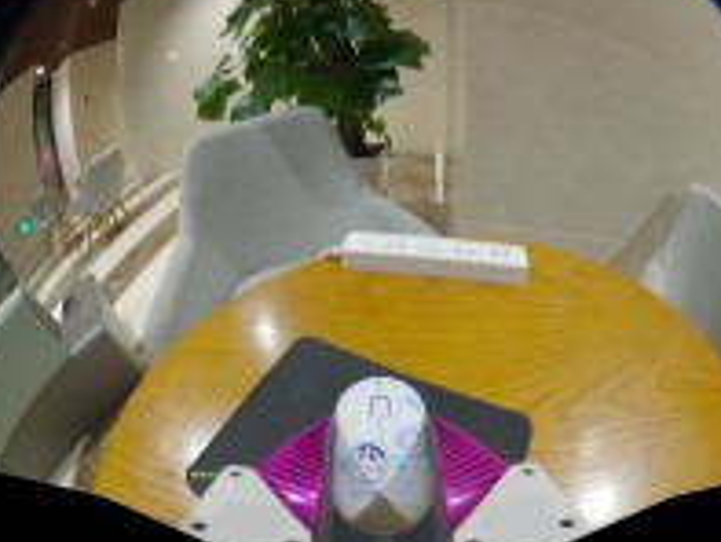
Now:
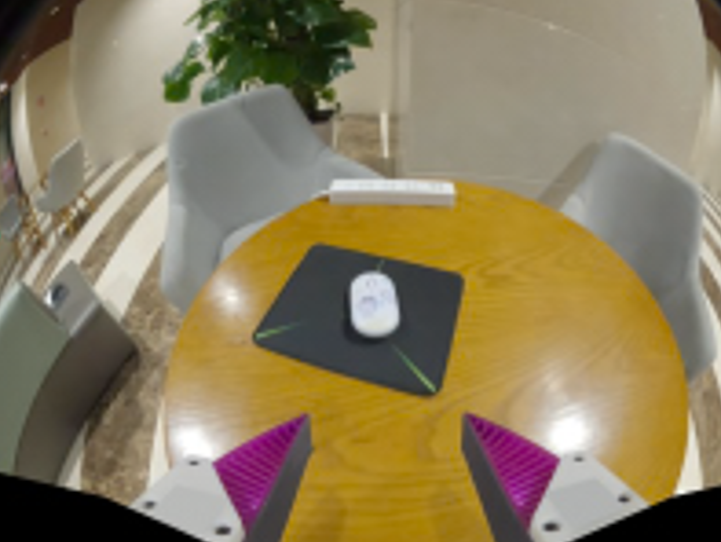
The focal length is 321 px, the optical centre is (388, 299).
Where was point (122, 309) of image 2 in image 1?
[139, 332]
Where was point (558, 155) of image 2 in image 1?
[635, 210]
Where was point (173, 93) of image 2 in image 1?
[208, 111]
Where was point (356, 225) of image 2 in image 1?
[373, 307]
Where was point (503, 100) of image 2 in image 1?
[577, 138]
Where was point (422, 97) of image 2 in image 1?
[482, 128]
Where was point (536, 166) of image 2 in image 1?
[610, 223]
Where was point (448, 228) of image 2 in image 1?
[514, 324]
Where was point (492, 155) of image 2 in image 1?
[562, 207]
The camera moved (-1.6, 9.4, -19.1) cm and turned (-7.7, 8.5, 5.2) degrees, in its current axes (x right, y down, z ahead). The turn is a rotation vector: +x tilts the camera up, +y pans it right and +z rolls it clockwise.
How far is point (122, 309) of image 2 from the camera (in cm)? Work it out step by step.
Same point in image 1: (139, 332)
Lens distortion: too large to triangulate
Estimated depth ≈ 134.3 cm
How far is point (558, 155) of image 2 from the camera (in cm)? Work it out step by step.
Same point in image 1: (635, 210)
Lens distortion: too large to triangulate
Estimated depth ≈ 97.4 cm
